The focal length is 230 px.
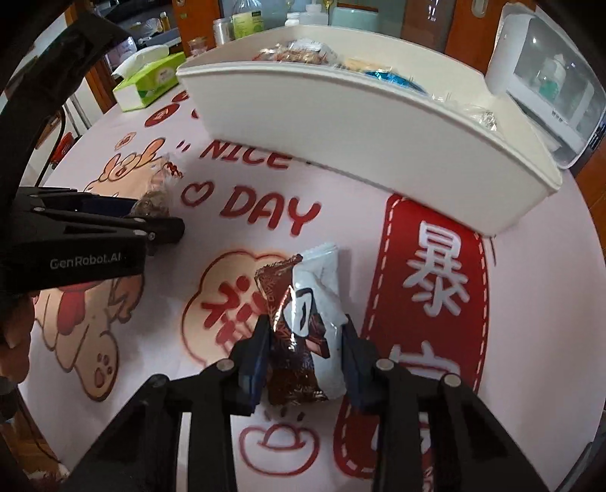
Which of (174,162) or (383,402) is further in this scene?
(174,162)

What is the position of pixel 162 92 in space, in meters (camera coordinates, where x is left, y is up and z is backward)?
(0.261, 0.310, -0.283)

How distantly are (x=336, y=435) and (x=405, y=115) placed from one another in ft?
0.597

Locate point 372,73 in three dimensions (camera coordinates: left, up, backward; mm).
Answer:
(-64, 173, -154)

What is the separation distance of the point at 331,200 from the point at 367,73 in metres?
0.134

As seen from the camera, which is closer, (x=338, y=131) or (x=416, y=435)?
(x=416, y=435)

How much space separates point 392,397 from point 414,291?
90 millimetres

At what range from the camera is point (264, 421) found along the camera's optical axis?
4.13 inches

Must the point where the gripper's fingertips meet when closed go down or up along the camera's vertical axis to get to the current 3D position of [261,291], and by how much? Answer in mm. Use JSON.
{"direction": "up", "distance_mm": 20}

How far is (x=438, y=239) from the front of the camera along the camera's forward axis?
151mm

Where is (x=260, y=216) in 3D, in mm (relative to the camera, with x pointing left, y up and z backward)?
(30, 31, -160)

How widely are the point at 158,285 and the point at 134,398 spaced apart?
10.0 cm

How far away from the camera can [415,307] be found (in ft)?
0.430

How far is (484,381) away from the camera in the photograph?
0.348ft

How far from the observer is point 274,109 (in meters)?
0.139

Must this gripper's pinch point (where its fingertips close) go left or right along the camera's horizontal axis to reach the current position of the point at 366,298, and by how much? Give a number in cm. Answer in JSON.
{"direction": "right", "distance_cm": 3.7}

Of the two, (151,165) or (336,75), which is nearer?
(336,75)

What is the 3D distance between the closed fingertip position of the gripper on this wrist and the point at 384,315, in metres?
0.047

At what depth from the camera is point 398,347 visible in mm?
121

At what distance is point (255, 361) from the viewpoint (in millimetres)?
82

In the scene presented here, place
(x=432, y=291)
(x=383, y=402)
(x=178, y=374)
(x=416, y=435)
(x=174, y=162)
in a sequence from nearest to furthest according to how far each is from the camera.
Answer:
1. (x=416, y=435)
2. (x=383, y=402)
3. (x=178, y=374)
4. (x=432, y=291)
5. (x=174, y=162)

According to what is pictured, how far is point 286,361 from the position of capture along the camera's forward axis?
0.106 m

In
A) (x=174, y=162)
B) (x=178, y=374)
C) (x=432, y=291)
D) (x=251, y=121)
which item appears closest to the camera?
(x=178, y=374)

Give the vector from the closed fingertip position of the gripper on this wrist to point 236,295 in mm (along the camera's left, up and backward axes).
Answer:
(42, 15, -7)

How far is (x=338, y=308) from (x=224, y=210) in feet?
0.361

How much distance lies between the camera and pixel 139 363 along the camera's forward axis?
115 millimetres

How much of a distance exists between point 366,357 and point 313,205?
0.112m
